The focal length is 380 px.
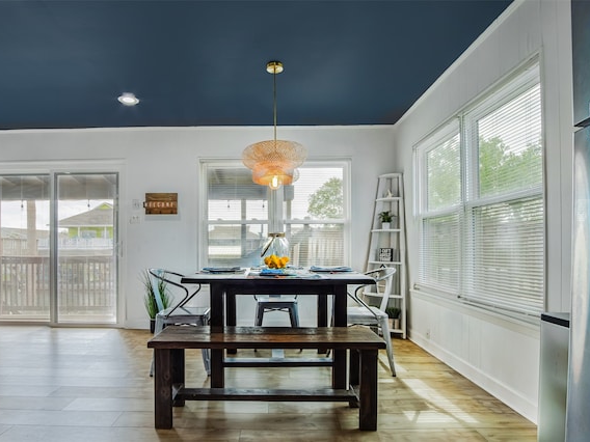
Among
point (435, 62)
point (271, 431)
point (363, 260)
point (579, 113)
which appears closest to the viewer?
point (579, 113)

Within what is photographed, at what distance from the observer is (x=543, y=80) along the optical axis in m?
2.10

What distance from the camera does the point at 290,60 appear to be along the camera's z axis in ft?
9.82

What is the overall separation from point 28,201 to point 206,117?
267 cm

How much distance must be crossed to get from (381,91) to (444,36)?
3.31ft

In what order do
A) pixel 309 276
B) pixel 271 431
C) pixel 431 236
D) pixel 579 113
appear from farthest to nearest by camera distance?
pixel 431 236
pixel 309 276
pixel 271 431
pixel 579 113

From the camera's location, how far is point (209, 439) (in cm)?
204

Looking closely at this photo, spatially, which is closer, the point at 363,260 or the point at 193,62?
the point at 193,62

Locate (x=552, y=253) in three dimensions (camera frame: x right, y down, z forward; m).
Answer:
(1.39, 0.18, 2.05)

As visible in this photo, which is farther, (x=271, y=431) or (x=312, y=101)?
(x=312, y=101)

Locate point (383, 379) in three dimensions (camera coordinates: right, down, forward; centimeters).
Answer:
(69, 122, 295)

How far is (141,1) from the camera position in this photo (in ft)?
7.38

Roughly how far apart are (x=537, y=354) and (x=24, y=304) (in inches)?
221

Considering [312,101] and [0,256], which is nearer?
[312,101]

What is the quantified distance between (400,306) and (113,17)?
3800mm

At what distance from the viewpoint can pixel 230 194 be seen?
4860 mm

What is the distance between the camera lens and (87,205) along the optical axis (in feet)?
16.2

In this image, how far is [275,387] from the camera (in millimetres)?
2767

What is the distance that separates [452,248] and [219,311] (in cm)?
205

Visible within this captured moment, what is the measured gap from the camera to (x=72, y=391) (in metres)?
2.73

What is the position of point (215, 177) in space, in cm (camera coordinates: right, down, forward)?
(-100, -55, 488)

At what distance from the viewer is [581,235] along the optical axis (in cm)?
103

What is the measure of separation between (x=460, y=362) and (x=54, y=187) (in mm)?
5025
